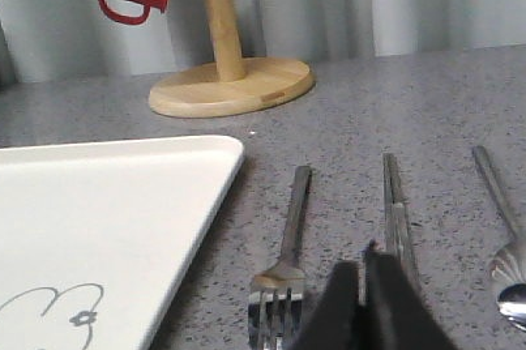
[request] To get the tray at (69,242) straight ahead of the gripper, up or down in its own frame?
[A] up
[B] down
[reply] B
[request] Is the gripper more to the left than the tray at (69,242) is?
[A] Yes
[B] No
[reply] B
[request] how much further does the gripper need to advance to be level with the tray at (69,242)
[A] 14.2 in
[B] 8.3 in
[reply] B
